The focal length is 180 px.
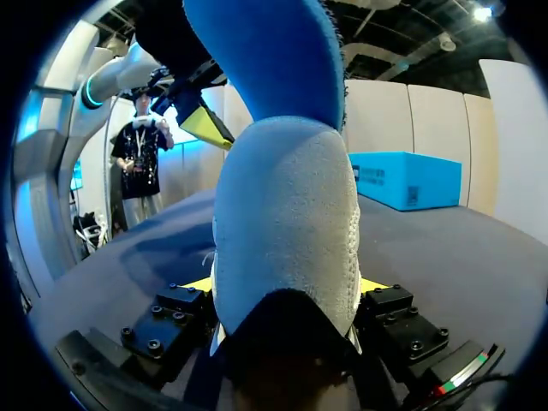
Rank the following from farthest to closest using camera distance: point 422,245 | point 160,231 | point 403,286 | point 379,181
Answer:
point 379,181
point 160,231
point 422,245
point 403,286

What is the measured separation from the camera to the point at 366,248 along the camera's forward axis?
22.2cm

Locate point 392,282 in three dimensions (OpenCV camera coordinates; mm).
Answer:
(106, 71, 147)

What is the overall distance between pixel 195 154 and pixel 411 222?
2.014m

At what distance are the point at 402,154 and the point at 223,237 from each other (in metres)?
0.424

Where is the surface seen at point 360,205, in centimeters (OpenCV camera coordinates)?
(19.2, -1.5, 43.9)

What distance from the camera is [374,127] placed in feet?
5.371

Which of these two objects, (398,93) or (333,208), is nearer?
(333,208)

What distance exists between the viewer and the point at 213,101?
1670mm

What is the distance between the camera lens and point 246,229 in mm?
60

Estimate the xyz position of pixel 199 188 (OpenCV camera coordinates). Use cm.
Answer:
(-95.7, -24.5, 183.9)

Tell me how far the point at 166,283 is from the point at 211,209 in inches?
12.47

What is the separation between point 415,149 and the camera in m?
1.548

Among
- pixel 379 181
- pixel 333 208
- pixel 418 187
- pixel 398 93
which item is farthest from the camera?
pixel 398 93

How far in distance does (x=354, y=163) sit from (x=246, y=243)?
63.1 cm

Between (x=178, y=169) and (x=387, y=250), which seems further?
(x=178, y=169)

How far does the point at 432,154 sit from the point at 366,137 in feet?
2.653

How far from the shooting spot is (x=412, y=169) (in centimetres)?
34.1

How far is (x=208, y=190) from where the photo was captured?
0.796 metres

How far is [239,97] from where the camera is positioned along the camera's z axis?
161.7 cm

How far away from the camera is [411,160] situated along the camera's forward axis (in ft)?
1.097

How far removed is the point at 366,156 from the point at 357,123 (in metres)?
1.512

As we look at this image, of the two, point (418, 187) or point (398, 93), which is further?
point (398, 93)
